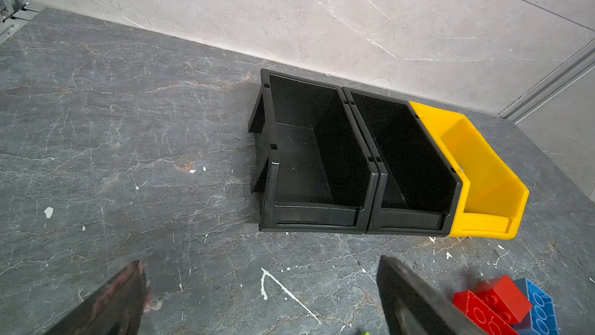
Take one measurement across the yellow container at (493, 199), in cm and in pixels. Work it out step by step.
True size ≈ 18.3 cm
Edges: (459, 113), (496, 238)
Size in pixels = sqrt((496 - 459)^2 + (238 - 113)^2) = 130 px
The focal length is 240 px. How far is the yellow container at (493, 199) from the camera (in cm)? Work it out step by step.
Depth = focal length * true size / size in pixels = 240 * 18.3 / 130 = 33.8 cm
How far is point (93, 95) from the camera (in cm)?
30.6
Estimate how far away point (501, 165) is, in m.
0.340
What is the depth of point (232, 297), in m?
0.213
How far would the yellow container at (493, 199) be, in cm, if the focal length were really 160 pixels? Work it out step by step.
Depth = focal length * true size / size in pixels = 160 * 18.3 / 130 = 22.5 cm
